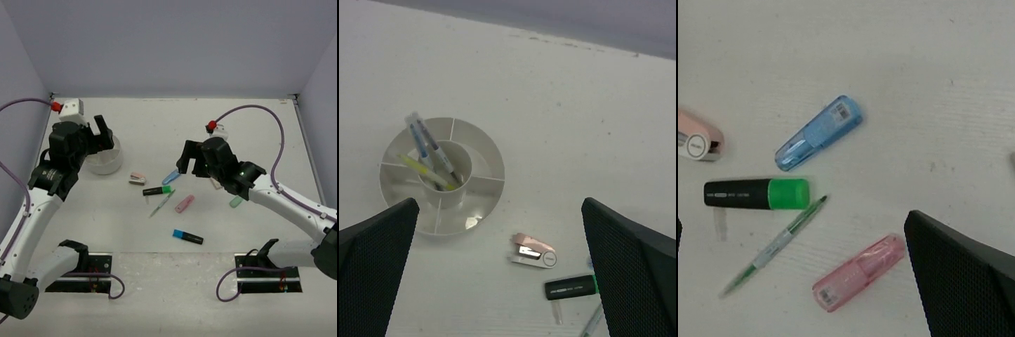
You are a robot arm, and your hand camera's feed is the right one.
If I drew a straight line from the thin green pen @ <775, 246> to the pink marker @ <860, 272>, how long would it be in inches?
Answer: 3.1 inches
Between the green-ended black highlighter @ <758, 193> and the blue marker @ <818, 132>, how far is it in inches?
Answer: 2.9 inches
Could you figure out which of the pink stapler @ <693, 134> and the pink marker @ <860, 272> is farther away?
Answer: the pink stapler
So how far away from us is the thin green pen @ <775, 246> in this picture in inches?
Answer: 13.2 inches
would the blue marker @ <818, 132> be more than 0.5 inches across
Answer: yes
